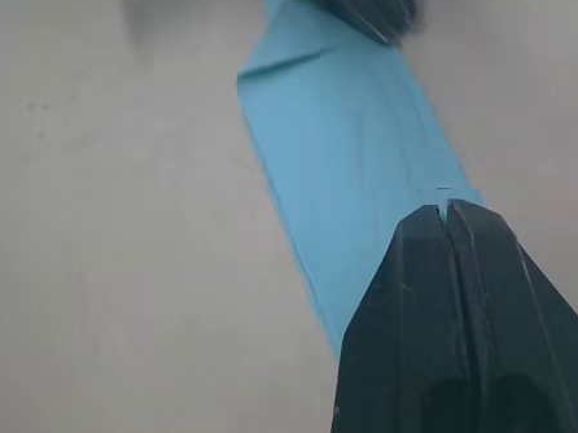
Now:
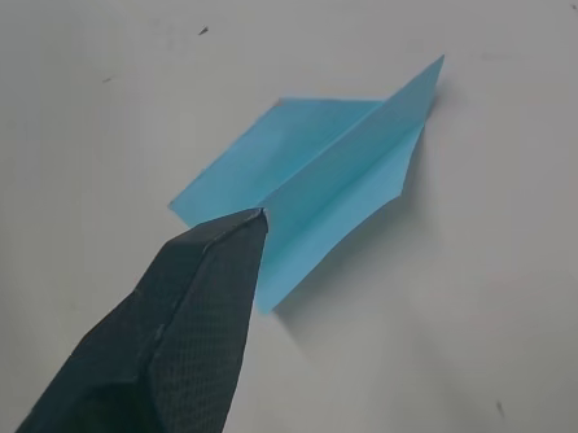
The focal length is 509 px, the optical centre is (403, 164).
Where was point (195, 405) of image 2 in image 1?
on the gripper
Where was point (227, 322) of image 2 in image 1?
on the gripper
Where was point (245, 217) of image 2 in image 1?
on the gripper
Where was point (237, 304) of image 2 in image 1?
on the gripper
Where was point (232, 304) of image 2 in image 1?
on the gripper
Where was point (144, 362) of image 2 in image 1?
on the gripper
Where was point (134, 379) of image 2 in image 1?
on the gripper
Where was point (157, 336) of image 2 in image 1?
on the gripper
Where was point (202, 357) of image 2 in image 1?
on the gripper
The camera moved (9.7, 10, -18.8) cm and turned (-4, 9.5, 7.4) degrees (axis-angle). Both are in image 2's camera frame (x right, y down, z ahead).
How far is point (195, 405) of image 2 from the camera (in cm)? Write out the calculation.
Match in image 1: it moves with the camera, so can't triangulate
Estimated depth ≈ 6.6 cm
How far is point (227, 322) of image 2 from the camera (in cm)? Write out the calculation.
Match in image 1: it moves with the camera, so can't triangulate
Estimated depth ≈ 7.8 cm
